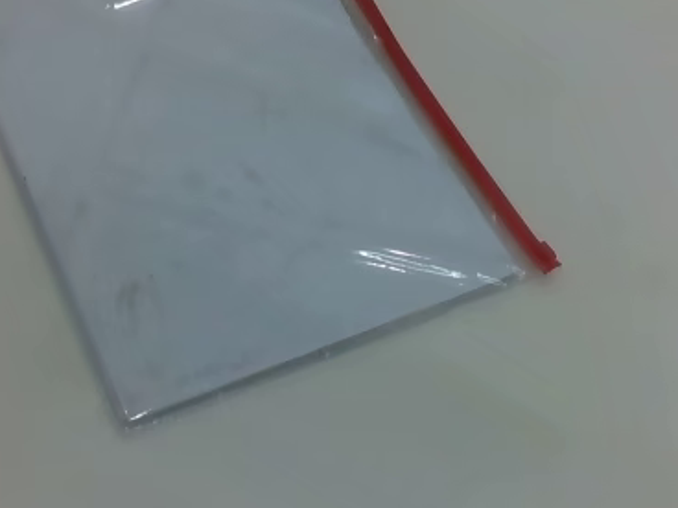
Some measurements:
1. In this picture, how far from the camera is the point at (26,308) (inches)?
21.3 in.
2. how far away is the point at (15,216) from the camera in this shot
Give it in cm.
57.2 cm.
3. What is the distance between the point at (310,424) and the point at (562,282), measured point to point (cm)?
15.2 cm.
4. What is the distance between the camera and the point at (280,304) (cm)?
55.0 cm.
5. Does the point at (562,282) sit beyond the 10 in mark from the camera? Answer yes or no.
Yes.
